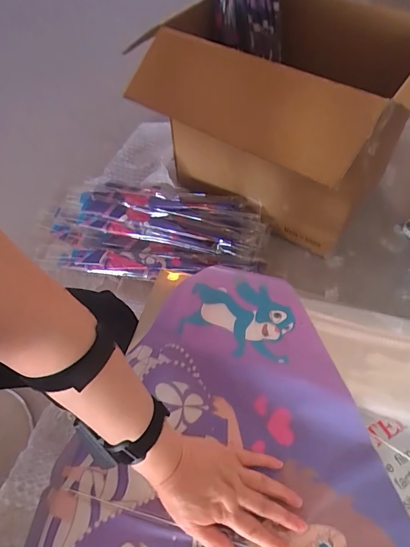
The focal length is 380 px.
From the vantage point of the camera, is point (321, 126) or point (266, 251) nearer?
point (321, 126)

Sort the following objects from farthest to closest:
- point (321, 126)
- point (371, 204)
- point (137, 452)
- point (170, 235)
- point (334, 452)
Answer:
point (371, 204)
point (170, 235)
point (321, 126)
point (334, 452)
point (137, 452)

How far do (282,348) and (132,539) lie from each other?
0.928 ft

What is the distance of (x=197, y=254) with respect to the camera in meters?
1.12

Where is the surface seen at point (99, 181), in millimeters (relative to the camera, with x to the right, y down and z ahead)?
(-360, -312, 1297)

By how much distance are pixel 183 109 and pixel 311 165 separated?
17.14 inches

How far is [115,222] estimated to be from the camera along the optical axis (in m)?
1.17

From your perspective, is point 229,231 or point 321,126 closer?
point 321,126

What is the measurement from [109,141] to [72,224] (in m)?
0.48

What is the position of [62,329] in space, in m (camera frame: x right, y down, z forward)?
(-0.114, 0.045, 0.305)

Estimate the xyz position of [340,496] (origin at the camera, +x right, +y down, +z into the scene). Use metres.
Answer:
(0.154, 0.253, 0.433)

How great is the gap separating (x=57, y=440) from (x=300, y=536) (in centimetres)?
70.8

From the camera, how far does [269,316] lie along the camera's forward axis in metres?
0.56

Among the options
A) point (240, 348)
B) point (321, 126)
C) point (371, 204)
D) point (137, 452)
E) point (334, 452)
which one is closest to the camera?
point (137, 452)

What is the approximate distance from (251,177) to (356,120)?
479 mm

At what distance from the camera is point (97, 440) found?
0.41m

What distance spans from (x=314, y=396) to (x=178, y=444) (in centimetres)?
17.9

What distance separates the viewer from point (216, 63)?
0.95 meters

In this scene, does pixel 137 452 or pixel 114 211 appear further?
pixel 114 211

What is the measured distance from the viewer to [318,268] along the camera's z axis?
3.672ft

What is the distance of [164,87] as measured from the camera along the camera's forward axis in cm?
114.8

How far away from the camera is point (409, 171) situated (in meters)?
1.37

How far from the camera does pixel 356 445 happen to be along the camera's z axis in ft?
1.50
